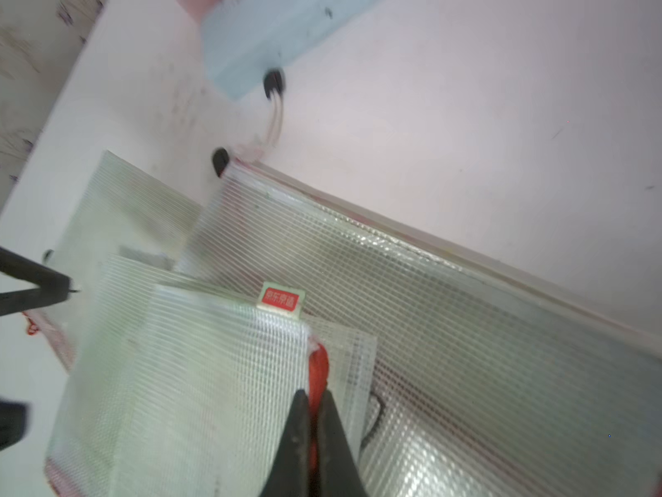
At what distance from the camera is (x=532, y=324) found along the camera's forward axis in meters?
0.12

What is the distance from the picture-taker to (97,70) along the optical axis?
322 mm

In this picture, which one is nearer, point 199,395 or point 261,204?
point 199,395

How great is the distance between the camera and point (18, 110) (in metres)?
0.35

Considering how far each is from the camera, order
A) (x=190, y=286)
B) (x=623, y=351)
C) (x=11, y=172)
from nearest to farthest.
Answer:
1. (x=623, y=351)
2. (x=190, y=286)
3. (x=11, y=172)

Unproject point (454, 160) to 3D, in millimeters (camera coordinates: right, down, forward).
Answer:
(62, -42, 147)

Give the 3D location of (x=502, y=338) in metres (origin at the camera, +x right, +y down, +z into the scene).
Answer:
(0.072, 0.035, 0.125)

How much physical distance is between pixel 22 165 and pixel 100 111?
214 millimetres

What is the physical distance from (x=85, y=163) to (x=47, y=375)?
0.20m

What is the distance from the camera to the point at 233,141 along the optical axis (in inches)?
8.13

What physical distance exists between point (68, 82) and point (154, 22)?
0.18 metres

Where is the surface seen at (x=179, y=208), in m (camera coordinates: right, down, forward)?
(-0.121, -0.030, 0.211)

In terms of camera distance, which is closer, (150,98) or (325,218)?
(325,218)

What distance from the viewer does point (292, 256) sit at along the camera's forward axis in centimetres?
16.6

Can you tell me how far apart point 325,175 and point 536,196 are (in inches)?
4.08

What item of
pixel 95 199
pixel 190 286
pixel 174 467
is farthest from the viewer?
pixel 95 199

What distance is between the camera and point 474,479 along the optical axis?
11.8 cm

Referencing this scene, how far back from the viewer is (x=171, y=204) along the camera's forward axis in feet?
0.70

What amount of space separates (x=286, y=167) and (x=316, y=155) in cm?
2.1

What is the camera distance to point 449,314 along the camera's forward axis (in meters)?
0.13

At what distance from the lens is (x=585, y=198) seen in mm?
126

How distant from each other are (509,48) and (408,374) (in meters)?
0.16

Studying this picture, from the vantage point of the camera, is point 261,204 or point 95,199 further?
point 95,199
